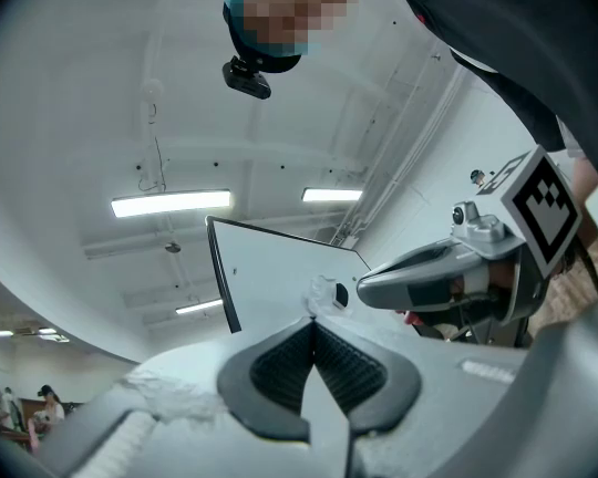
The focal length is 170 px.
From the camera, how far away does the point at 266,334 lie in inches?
3.20

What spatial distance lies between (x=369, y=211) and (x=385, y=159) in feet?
4.226

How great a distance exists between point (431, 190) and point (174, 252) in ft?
15.066

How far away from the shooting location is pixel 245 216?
124.86 inches

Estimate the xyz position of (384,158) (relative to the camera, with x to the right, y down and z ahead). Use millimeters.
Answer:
(1906, -1783, 3215)

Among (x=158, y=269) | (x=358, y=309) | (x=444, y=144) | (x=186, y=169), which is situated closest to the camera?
(x=358, y=309)

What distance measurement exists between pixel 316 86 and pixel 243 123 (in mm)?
1226

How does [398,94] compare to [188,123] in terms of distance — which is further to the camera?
[398,94]

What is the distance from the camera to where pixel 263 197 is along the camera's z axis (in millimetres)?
3054

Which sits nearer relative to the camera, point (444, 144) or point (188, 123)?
point (188, 123)

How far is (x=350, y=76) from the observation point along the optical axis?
76.31 inches

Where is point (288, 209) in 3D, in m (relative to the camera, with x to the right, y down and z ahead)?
(-0.229, -0.633, 3.557)

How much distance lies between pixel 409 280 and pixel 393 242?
4085 millimetres

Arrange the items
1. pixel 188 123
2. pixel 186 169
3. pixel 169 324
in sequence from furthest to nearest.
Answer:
pixel 169 324 → pixel 186 169 → pixel 188 123

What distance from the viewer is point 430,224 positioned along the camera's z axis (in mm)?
2866

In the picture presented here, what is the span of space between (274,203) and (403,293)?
3.289 metres

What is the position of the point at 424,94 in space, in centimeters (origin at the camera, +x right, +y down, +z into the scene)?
(257.9, -297.4, 221.2)

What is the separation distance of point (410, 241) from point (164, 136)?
15.372 feet

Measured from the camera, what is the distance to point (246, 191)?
281.0 centimetres

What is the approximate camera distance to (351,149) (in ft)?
10.171

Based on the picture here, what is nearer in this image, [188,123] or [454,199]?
[188,123]

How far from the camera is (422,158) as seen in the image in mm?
2797

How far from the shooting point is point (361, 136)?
2942 millimetres
